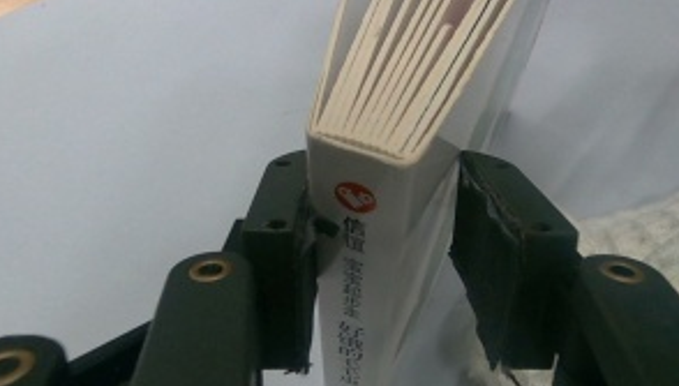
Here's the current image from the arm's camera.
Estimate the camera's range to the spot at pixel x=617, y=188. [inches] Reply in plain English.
The camera sees the spot at pixel x=617, y=188 at a depth of 9.0 in.

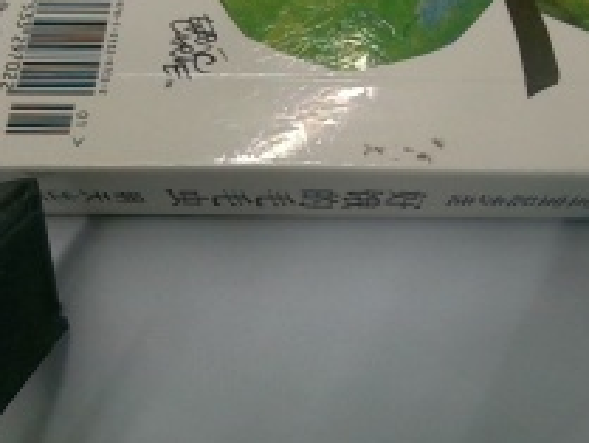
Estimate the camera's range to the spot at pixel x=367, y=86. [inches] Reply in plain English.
The camera sees the spot at pixel x=367, y=86 at a depth of 3.3 in.

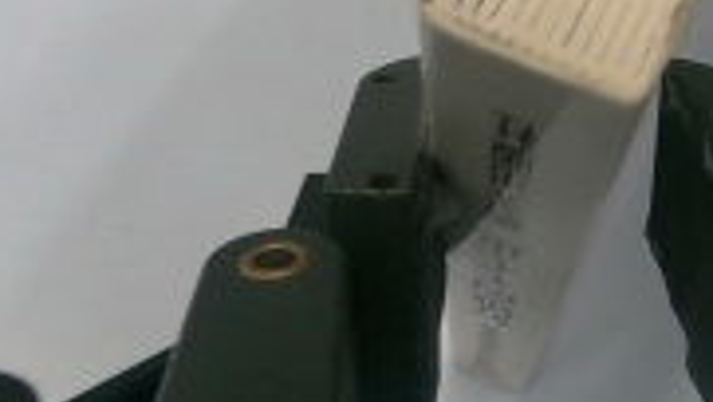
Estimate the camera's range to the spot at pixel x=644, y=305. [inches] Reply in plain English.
The camera sees the spot at pixel x=644, y=305 at a depth of 6.8 in.

